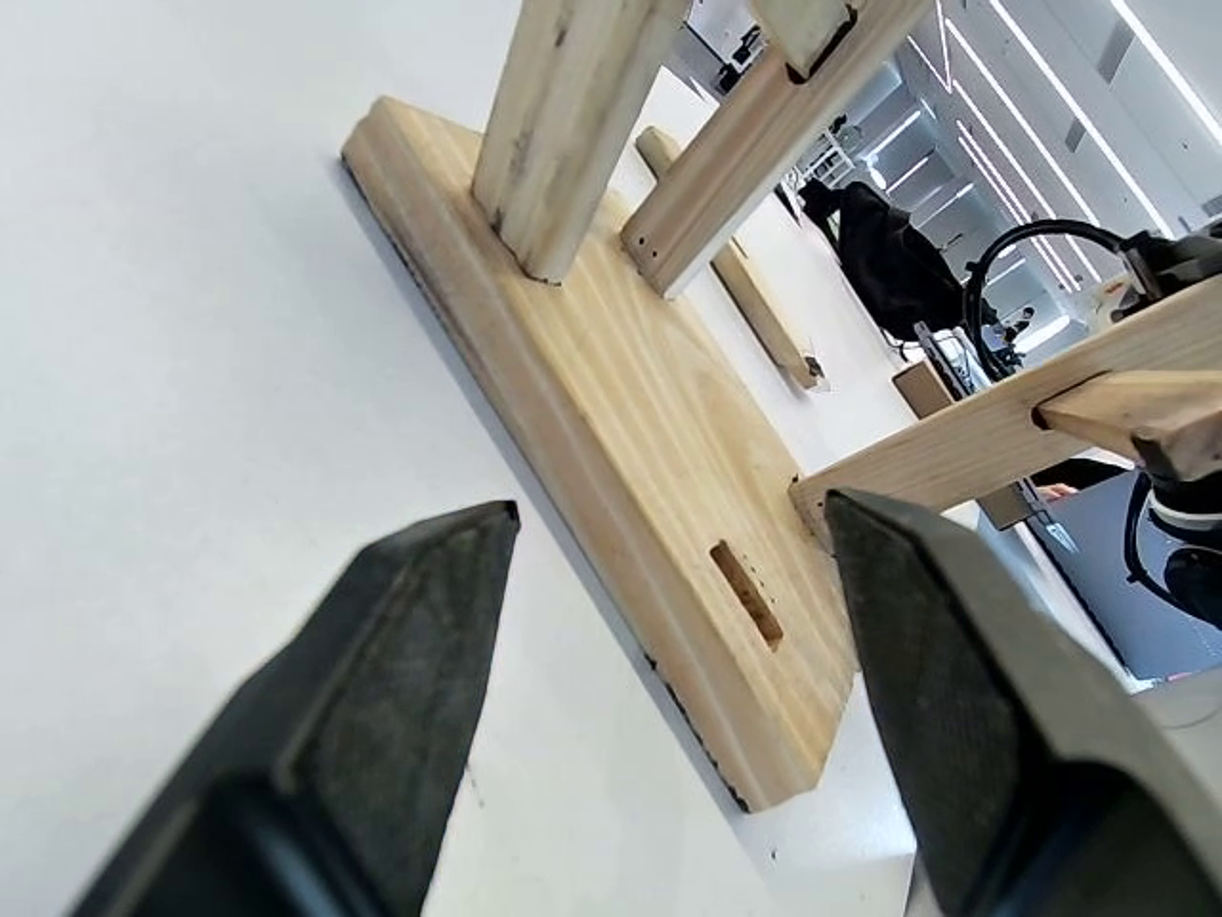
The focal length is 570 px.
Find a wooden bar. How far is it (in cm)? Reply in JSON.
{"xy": [583, 62], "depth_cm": 16.0}
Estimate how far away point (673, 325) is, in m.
0.275
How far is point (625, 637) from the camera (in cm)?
17.2
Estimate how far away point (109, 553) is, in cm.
9.8
